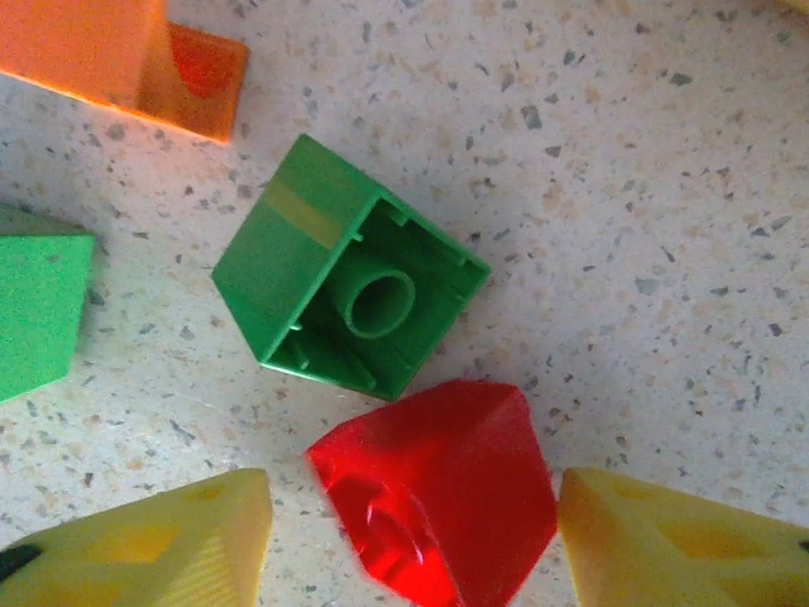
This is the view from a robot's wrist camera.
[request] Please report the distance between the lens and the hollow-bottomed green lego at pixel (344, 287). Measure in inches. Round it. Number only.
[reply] 3
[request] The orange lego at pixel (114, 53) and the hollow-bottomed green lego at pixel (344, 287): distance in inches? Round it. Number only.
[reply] 2
